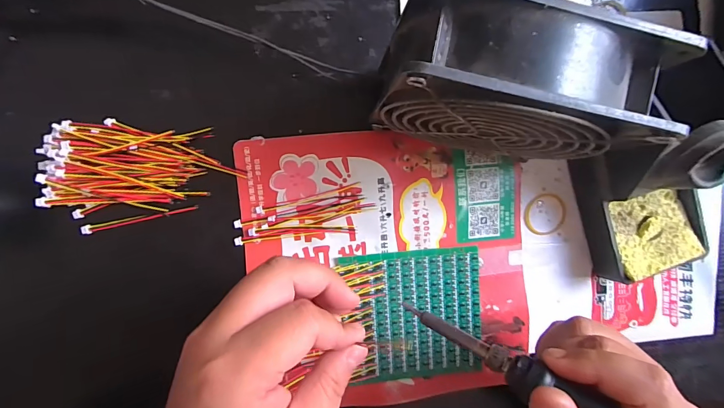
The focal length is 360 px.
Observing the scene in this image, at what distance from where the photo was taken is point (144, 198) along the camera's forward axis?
0.237 meters

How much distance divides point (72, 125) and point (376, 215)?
20.3 cm

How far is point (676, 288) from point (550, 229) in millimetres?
115

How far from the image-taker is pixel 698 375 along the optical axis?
0.293 metres

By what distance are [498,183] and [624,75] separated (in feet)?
0.383

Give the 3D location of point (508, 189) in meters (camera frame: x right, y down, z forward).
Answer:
(0.106, -0.011, 0.261)

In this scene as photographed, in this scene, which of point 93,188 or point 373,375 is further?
point 373,375

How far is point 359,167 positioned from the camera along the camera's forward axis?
245mm

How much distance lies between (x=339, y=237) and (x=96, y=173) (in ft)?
0.516

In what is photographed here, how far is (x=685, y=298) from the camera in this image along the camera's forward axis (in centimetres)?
28.3

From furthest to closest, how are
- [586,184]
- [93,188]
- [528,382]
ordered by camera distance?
[586,184] > [93,188] > [528,382]

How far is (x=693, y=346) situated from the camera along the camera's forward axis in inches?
11.53

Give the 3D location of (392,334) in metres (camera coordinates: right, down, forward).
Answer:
(0.022, 0.094, 0.261)

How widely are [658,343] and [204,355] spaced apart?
0.341 meters

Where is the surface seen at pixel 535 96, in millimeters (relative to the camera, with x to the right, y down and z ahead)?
(64, -40, 134)

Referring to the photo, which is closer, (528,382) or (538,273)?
(528,382)

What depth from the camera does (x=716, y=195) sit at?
0.908 ft

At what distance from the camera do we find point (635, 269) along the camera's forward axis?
249 mm

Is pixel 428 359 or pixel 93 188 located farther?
pixel 428 359

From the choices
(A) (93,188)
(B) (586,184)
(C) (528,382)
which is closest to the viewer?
(C) (528,382)

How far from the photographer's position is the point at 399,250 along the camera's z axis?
259 millimetres

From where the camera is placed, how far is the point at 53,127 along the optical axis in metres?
0.218

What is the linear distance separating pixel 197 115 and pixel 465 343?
0.218 meters
